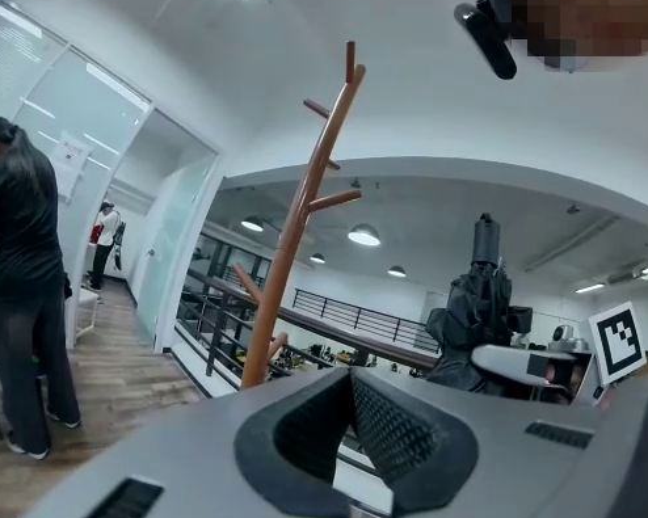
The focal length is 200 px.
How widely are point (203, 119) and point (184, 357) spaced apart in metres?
2.660

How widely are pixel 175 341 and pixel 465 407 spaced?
9.962ft

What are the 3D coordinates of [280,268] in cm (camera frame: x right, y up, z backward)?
(-7.2, -1.5, -32.3)

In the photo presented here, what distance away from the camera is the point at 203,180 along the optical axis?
6.888 ft

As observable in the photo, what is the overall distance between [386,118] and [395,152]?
424 millimetres

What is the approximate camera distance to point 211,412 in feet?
0.180

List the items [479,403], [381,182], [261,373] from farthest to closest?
1. [381,182]
2. [261,373]
3. [479,403]

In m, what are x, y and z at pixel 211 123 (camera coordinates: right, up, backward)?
(-1.326, 1.564, -1.955)

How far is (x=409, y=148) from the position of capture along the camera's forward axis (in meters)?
1.220

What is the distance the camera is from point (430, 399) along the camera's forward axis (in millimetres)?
58

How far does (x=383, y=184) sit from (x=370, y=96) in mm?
1539

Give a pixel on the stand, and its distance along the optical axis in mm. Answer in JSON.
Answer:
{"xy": [294, 222], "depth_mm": 332}

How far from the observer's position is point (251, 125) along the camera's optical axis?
7.681 feet

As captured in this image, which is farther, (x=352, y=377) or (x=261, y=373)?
(x=261, y=373)

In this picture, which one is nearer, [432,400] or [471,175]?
[432,400]

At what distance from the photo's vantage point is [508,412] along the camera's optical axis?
0.039 meters

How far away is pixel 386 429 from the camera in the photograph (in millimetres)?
63

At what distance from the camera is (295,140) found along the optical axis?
186.1 centimetres
